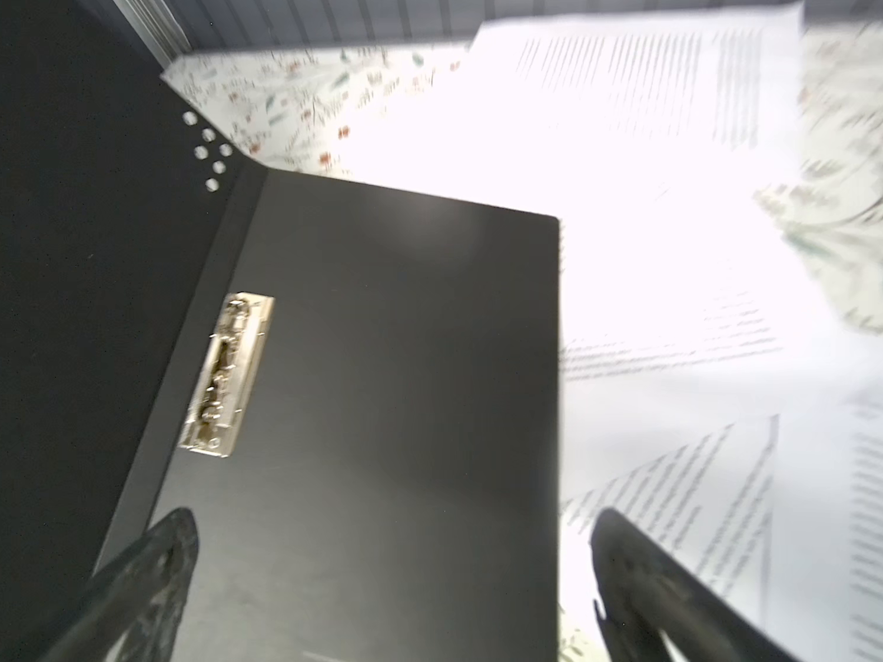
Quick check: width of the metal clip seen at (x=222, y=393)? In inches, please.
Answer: 1.3 in.
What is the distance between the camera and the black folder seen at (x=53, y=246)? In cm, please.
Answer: 19.7 cm.
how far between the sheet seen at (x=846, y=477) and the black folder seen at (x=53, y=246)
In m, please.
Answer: 0.422 m.
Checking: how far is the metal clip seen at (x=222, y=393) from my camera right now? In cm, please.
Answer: 24.5 cm.
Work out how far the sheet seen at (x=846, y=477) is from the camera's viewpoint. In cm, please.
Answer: 20.8 cm.
